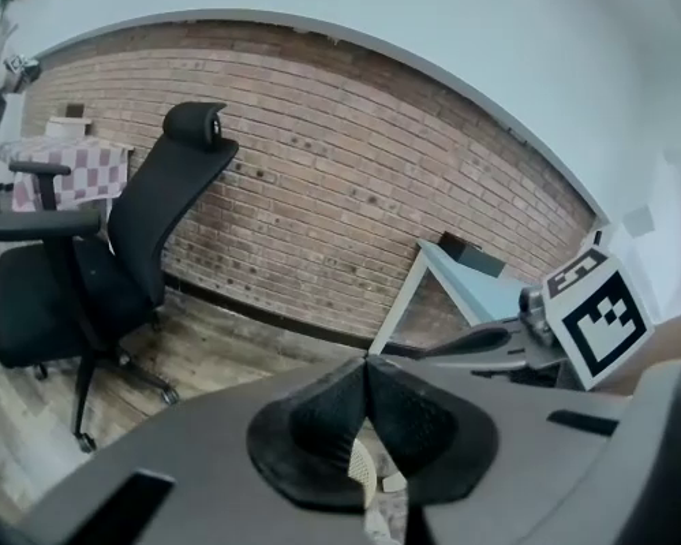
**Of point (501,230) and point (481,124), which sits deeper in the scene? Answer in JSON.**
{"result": "point (501,230)"}

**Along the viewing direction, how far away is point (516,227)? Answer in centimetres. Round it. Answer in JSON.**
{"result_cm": 88}

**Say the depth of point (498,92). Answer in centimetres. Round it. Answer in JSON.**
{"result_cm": 50}

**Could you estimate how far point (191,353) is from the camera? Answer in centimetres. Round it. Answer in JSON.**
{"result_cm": 85}

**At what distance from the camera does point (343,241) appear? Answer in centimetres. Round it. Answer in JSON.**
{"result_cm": 96}

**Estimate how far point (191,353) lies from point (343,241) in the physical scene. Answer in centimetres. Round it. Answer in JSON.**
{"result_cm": 89}

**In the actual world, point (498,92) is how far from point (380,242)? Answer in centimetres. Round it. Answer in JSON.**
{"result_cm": 84}

